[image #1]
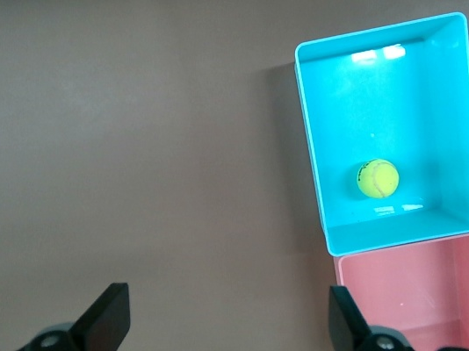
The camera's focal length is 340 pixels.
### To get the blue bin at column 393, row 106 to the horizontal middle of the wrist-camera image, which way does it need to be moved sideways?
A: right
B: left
B: left

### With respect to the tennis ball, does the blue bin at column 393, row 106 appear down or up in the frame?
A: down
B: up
B: up

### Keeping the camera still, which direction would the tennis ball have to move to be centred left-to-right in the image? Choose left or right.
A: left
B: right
A: left

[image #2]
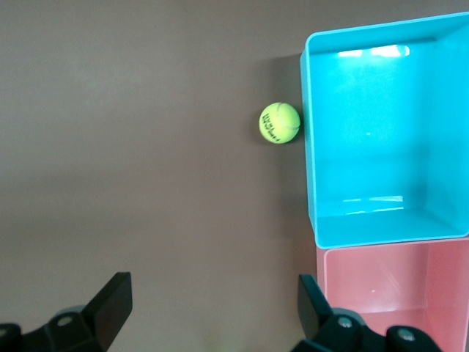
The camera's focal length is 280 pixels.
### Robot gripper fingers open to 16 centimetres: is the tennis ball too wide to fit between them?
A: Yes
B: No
B: No

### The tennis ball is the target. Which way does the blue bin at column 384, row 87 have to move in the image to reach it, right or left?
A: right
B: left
B: left

